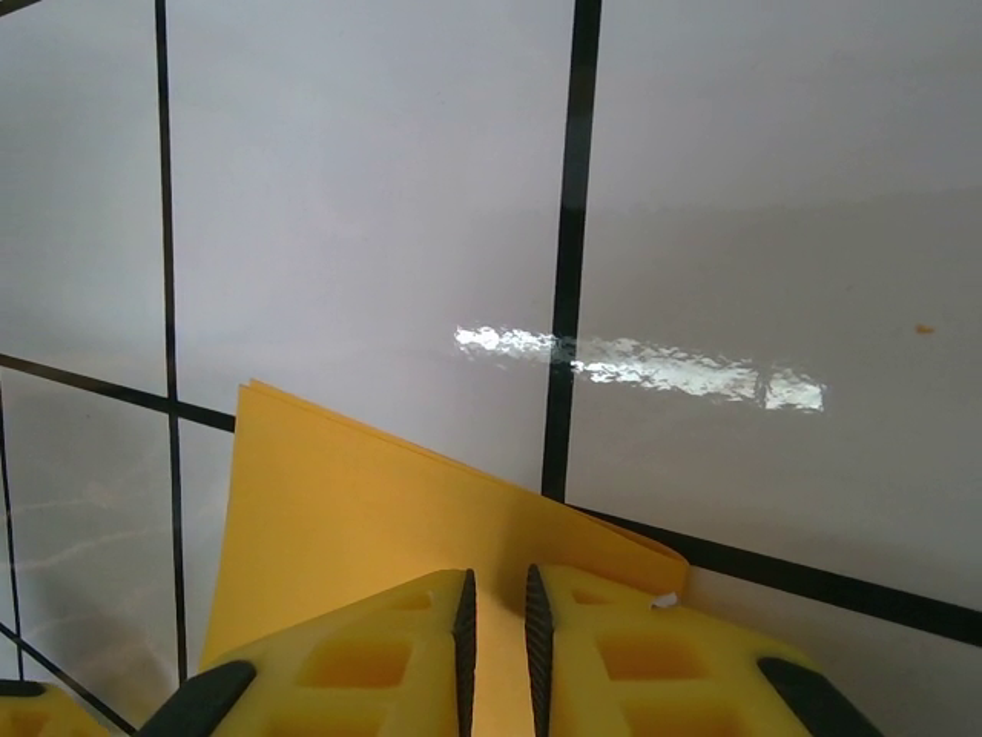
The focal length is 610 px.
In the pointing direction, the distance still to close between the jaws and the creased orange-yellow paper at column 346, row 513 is 0.024 meters.
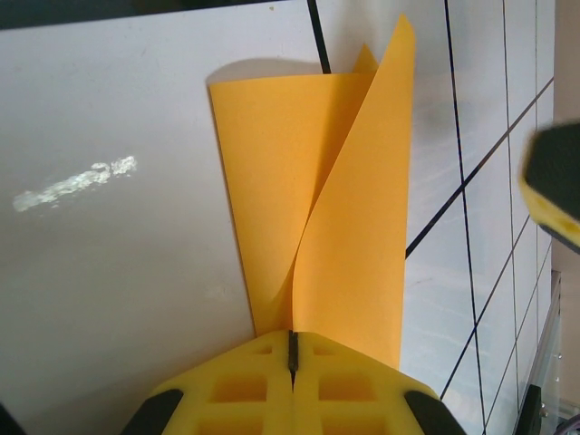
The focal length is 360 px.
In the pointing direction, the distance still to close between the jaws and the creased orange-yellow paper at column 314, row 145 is 0.022 meters.
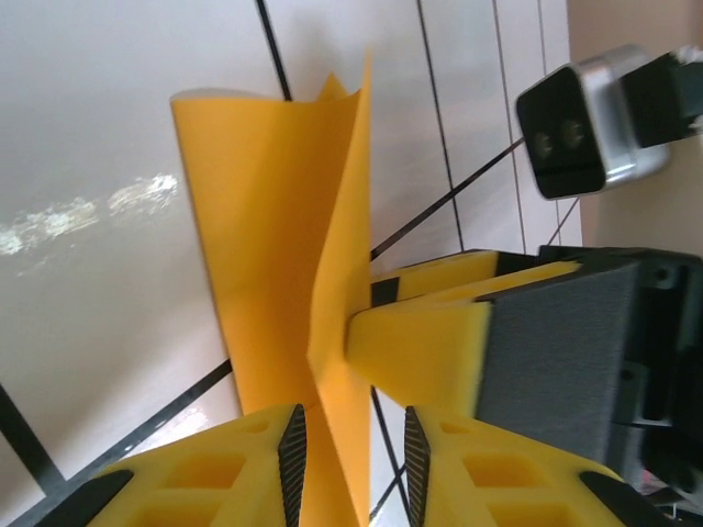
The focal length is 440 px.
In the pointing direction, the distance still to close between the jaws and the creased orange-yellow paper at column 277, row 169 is 0.064 meters.
